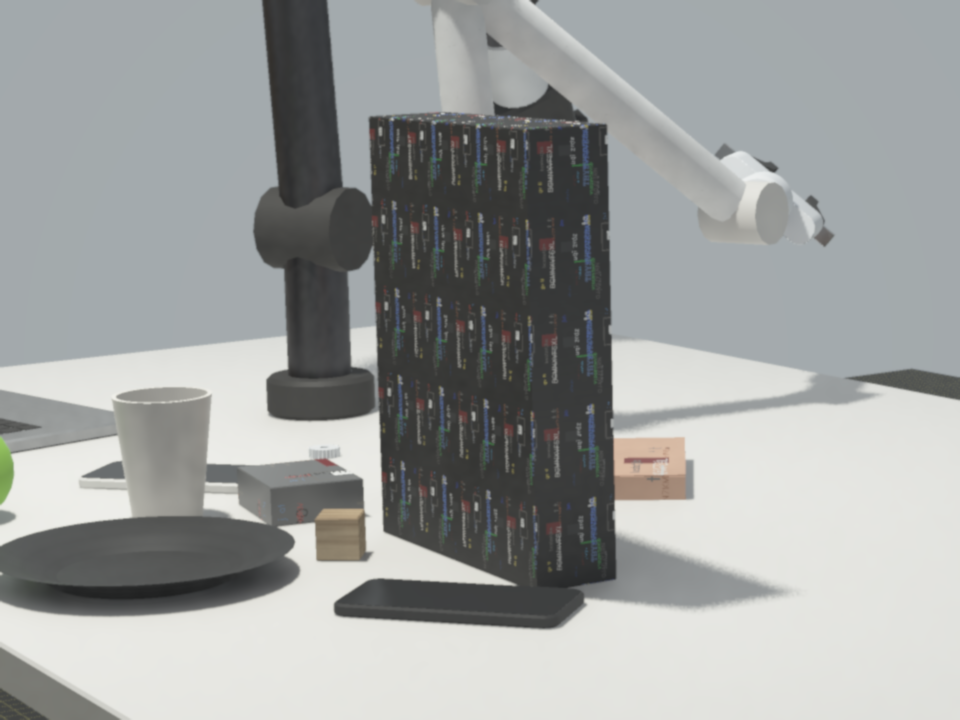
depth to the plate at column 143, row 555:
169 centimetres
proximity winner the surface at column 678, row 432 vs the box at column 496, row 342:
the box at column 496, row 342
distance the plate at column 143, row 555 to the surface at column 444, row 485:
21 centimetres
the gear at column 324, row 451 behind the surface at column 553, row 667 (depth):
62 centimetres
distance from the gear at column 324, row 451 to the cup at column 164, row 448:
27 centimetres
the cup at column 164, row 448 camera range:
178 centimetres
far object the surface at column 279, row 414 vs the surface at column 37, row 657:
the surface at column 279, row 414
estimated depth of the surface at column 444, row 485:
167 centimetres
